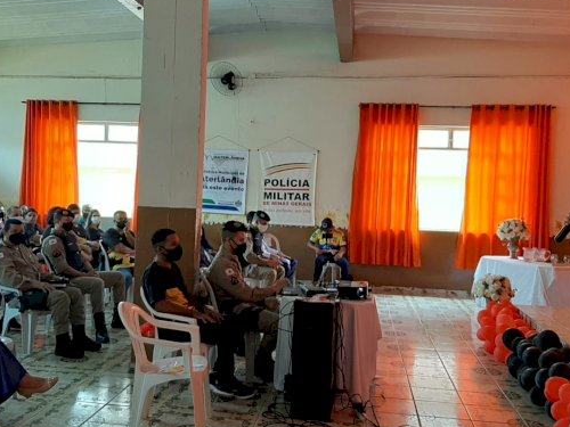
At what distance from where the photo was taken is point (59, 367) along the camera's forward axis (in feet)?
14.8

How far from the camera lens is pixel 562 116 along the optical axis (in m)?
9.06

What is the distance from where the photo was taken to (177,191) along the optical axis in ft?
14.9

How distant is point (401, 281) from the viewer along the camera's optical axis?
931 centimetres

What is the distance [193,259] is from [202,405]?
58.3 inches

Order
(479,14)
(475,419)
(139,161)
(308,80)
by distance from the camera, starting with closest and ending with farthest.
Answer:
(475,419), (139,161), (479,14), (308,80)

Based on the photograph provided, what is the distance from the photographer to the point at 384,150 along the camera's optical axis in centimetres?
919

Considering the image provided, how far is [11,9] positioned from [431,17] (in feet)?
17.9

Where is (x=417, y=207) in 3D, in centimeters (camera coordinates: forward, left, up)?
(924, -187, 8)

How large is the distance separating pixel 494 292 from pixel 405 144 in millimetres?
3693

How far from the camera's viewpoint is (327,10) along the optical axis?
849cm

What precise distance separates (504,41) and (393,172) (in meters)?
2.36

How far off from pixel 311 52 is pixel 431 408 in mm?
6472

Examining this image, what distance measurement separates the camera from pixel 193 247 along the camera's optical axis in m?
4.51

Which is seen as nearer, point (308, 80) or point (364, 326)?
point (364, 326)

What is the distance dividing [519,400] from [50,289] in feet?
11.1

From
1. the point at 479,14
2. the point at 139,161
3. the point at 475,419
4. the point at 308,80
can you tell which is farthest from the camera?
the point at 308,80

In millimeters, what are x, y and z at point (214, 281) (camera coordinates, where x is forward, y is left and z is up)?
(4403, 486, -473)

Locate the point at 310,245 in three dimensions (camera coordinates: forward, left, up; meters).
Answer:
(8.37, -0.33, -0.41)

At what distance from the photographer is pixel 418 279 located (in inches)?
366

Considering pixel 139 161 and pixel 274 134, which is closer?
pixel 139 161

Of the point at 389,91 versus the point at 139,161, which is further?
the point at 389,91

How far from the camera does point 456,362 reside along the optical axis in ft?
17.1
